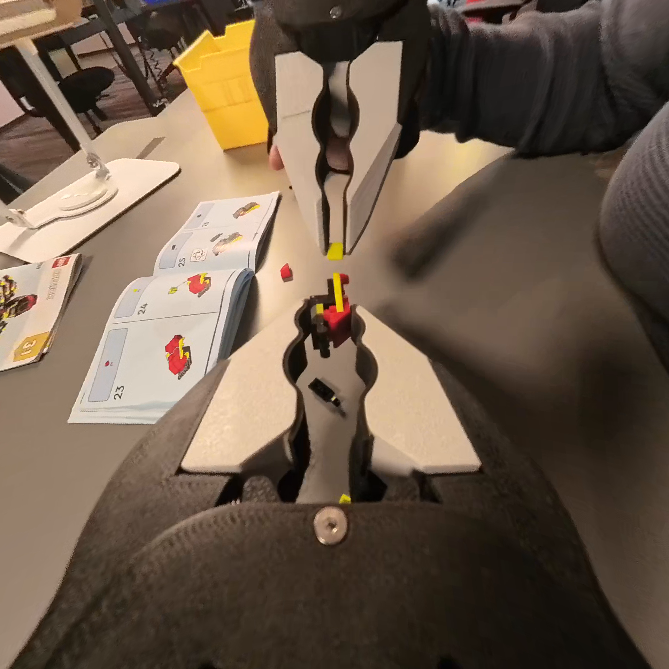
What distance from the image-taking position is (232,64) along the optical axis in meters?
0.340

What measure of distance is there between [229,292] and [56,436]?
146mm

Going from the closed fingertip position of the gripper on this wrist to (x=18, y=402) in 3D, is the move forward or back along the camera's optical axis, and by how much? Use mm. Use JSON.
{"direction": "forward", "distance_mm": 53}

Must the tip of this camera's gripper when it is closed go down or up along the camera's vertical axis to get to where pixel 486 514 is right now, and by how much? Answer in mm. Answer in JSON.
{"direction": "down", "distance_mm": 51}

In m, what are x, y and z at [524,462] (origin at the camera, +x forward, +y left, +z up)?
(0.065, -0.044, -0.030)

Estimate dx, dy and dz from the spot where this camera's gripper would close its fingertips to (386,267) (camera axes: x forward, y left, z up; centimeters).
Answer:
(8.3, -4.4, 4.1)

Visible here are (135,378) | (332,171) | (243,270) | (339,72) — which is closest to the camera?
(339,72)

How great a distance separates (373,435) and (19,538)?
21.6cm

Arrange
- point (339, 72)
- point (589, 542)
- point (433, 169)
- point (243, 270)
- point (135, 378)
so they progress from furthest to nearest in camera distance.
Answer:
point (433, 169) → point (243, 270) → point (135, 378) → point (339, 72) → point (589, 542)

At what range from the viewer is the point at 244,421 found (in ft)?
0.241

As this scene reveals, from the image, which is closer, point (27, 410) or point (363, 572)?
point (363, 572)

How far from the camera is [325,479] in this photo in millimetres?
150

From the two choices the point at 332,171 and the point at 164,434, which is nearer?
the point at 164,434

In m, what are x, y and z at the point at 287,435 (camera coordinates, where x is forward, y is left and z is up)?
(0.070, 0.012, -0.025)

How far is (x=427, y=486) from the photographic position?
63 millimetres

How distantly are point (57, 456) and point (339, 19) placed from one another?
29.3cm

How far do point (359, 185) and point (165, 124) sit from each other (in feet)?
2.050

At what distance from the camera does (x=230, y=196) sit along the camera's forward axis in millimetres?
342

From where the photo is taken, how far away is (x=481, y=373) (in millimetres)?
171

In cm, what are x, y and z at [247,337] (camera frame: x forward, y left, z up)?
(21.2, 6.6, -0.2)

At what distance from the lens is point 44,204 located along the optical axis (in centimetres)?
38.6

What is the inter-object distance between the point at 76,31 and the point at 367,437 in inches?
109.75

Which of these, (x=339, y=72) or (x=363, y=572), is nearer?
(x=363, y=572)

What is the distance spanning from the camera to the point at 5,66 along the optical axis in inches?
67.65

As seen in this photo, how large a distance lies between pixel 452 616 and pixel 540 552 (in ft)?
0.073

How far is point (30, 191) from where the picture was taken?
439 millimetres

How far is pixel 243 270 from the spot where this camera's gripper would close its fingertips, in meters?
0.117
